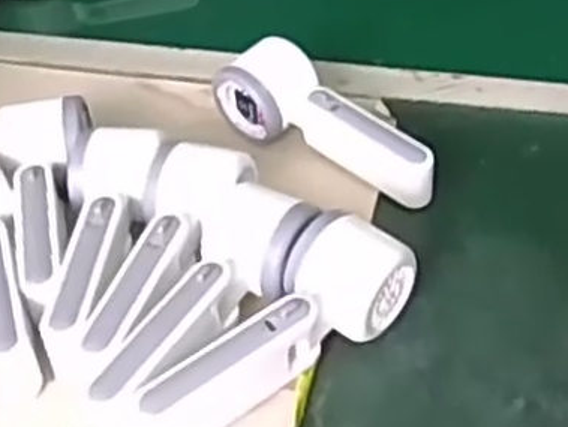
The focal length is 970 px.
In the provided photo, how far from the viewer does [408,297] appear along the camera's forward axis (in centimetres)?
55.1

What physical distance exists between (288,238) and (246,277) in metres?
0.035

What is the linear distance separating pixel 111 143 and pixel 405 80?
0.238m

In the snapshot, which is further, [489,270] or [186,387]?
[489,270]

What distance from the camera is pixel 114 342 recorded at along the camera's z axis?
0.516 metres

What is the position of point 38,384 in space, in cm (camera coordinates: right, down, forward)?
(-12.8, 8.9, 54.6)

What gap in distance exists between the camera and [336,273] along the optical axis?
531mm

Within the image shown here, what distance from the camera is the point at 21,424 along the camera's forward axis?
533 millimetres

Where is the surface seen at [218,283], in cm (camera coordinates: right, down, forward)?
(-3.4, 3.7, 53.2)

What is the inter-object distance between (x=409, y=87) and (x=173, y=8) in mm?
265

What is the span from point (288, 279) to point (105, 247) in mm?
103

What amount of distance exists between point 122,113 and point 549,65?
130.9 cm

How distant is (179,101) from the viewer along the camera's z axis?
0.720 meters

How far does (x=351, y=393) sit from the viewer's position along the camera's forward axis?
1.739 feet

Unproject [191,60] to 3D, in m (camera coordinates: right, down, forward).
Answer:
(-0.074, -0.122, 0.781)

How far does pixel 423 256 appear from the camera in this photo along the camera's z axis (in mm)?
595

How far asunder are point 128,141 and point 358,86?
0.199 m

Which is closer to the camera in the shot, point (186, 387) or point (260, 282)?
point (186, 387)

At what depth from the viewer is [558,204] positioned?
2.004ft

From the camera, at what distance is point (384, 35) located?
1.819 m
